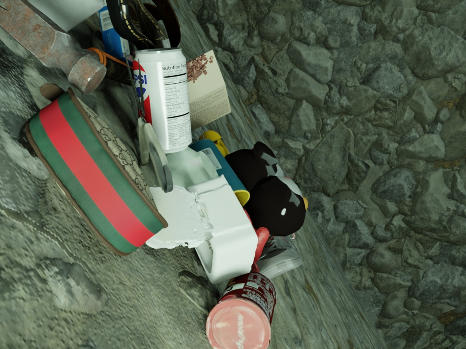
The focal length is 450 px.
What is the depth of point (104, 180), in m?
0.385
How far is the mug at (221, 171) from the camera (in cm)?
75.0
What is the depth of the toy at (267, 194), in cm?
78.8
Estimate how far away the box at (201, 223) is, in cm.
52.7
